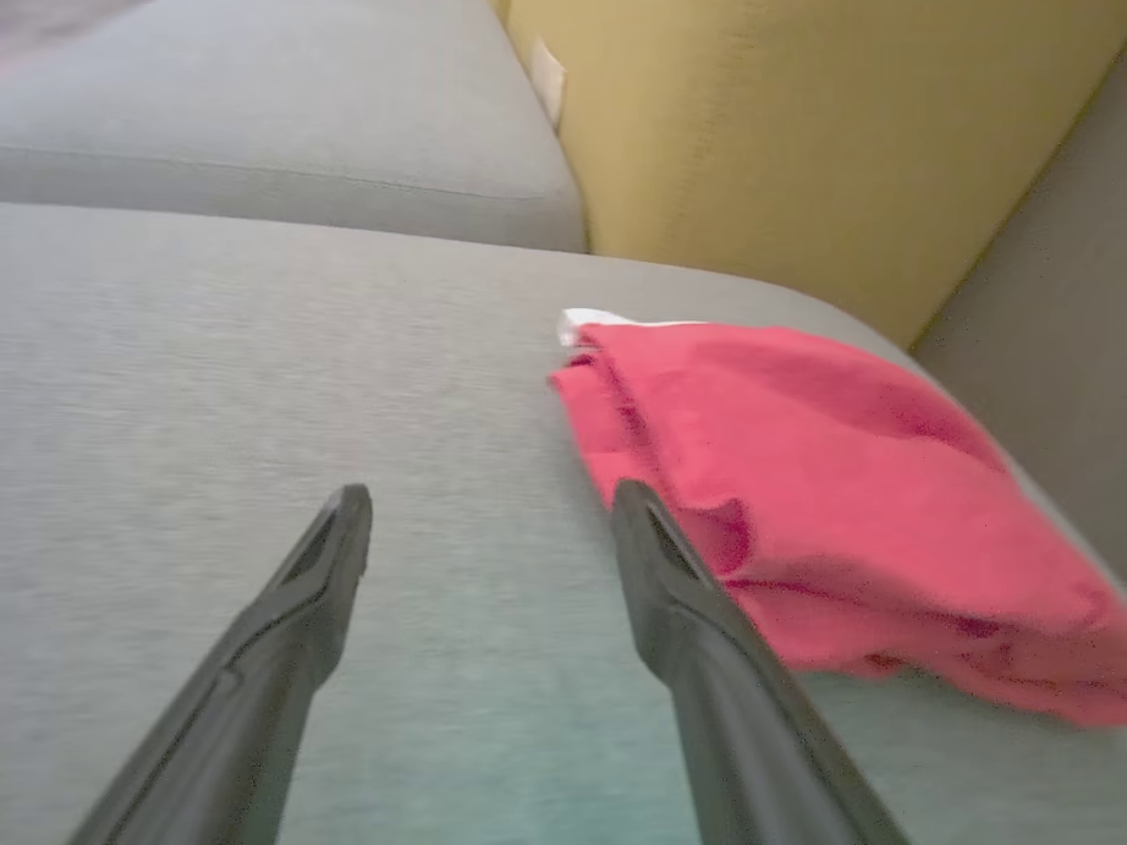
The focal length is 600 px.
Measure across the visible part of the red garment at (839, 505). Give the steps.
True size ~ 17.7 cm
Edges: (636, 325), (1086, 724)
Apparent size = sqrt((1086 - 636)**2 + (724 - 325)**2) = 601 px
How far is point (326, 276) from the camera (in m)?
0.282
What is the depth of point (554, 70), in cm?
76.9
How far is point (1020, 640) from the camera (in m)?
0.150
